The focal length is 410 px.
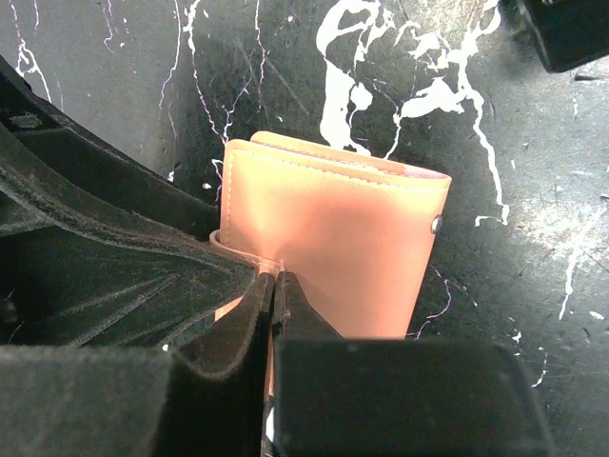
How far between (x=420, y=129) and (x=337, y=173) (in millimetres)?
31

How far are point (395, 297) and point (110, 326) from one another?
92 millimetres

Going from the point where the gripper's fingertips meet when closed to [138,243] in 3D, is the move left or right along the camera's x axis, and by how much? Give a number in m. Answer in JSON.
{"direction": "left", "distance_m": 0.031}

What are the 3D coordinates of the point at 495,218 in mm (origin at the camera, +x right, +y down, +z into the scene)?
(64, -3, 140)

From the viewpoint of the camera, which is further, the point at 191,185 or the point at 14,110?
the point at 191,185

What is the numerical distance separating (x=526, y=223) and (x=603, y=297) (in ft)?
0.115

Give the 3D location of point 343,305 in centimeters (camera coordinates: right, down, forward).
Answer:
(1.4, 2.8, 15.2)

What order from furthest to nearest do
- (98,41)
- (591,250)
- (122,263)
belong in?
(98,41), (591,250), (122,263)

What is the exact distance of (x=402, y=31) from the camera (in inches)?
5.15

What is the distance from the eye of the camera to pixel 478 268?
0.147m

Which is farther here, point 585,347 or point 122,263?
point 585,347

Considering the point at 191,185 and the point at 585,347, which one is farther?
the point at 191,185

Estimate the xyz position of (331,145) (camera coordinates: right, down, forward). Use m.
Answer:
(0.010, -0.030, 0.150)

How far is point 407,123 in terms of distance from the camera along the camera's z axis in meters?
0.139

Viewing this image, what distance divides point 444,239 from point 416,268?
0.016 meters

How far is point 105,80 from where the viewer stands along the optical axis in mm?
174

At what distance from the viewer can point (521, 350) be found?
15.1 centimetres

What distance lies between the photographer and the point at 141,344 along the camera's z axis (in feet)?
0.405

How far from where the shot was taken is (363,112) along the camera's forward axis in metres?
0.143

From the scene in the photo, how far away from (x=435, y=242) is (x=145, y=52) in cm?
13.5

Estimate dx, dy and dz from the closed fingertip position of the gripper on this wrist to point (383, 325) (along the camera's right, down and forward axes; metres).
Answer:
(0.039, 0.016, 0.002)

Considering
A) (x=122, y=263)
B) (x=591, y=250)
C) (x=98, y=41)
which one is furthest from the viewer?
(x=98, y=41)

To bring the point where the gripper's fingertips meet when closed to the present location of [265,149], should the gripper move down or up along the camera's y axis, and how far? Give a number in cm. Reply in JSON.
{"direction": "up", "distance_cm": 4.6}

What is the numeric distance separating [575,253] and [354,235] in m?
0.072

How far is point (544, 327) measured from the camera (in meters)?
0.146

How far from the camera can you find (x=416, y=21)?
12.8cm

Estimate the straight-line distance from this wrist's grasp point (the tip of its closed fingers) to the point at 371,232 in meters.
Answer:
0.039
